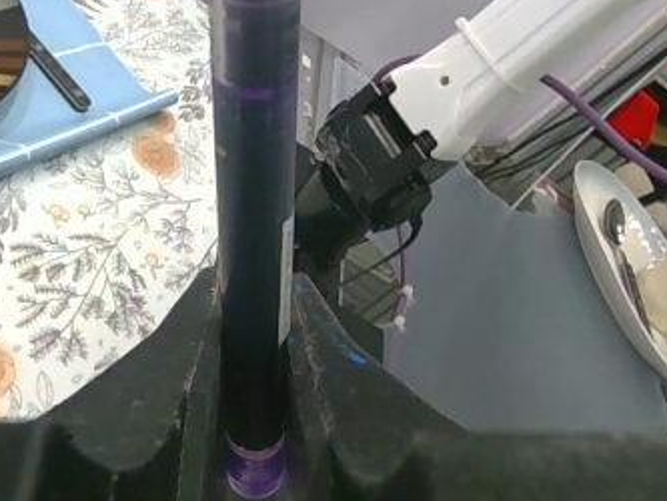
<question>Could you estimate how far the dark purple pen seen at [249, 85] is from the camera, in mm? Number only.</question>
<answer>83</answer>
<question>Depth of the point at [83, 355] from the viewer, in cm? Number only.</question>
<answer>44</answer>
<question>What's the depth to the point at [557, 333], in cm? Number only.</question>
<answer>80</answer>
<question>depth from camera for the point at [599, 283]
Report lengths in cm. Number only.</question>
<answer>90</answer>
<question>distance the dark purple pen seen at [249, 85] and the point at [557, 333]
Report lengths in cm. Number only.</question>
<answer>75</answer>
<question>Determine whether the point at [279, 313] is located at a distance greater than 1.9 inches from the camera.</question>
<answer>yes</answer>
